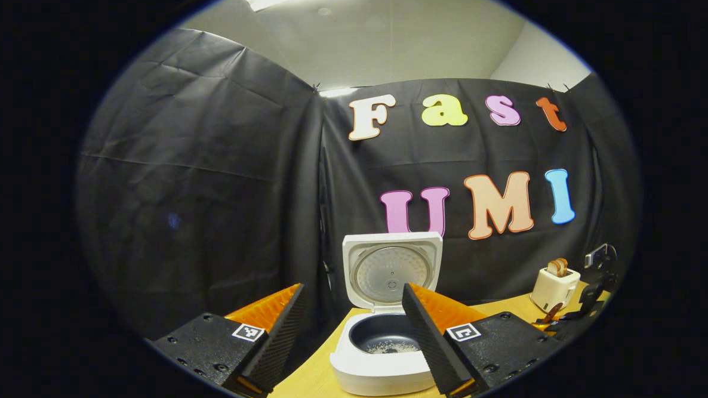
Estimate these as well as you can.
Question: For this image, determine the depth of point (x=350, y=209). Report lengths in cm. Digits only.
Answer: 89.9

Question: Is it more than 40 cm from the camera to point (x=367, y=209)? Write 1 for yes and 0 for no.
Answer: 1

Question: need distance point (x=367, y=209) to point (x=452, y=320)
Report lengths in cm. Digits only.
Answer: 80.2

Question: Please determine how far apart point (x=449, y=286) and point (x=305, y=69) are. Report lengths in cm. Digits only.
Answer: 218.0

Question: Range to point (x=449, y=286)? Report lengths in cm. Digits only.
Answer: 64.4

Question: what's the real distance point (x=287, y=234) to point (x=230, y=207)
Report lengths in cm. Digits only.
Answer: 30.4

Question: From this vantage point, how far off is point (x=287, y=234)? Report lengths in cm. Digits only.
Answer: 72.8

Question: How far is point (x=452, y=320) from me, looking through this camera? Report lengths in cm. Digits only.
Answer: 7.6

